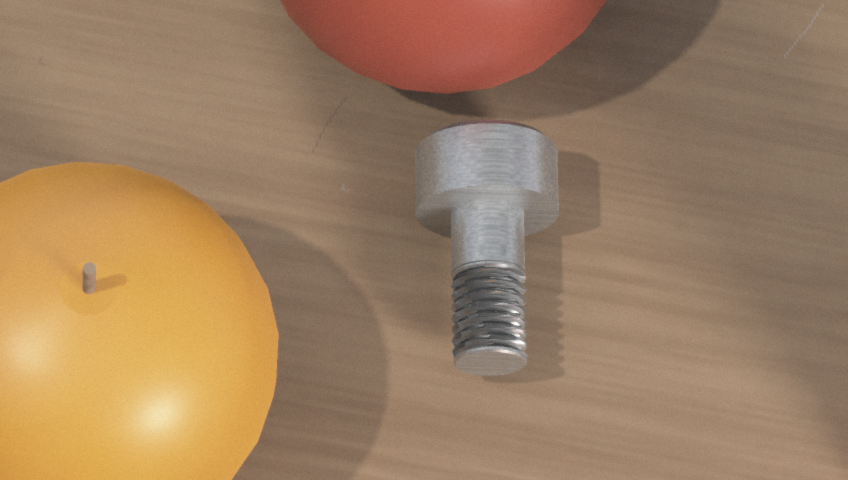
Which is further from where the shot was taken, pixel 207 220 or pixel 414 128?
pixel 414 128

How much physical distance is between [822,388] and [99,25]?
176 mm

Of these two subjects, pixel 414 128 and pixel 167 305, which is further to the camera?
pixel 414 128

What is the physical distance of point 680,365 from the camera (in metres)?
0.721

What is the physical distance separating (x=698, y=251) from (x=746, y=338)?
2.2cm

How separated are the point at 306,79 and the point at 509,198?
60mm

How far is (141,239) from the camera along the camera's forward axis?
25.41 inches

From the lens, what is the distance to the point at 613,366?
0.719 meters

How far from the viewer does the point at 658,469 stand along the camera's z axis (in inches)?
28.00

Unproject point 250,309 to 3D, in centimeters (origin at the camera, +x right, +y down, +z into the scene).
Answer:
(-3.4, 1.4, 65.5)

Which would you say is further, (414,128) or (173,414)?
(414,128)

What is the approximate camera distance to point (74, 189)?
0.652 meters

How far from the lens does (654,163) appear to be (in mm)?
738

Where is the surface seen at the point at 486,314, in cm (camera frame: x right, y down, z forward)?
(1.3, 1.5, 69.7)

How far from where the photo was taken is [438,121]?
0.737 m

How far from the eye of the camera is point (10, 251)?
0.643 m
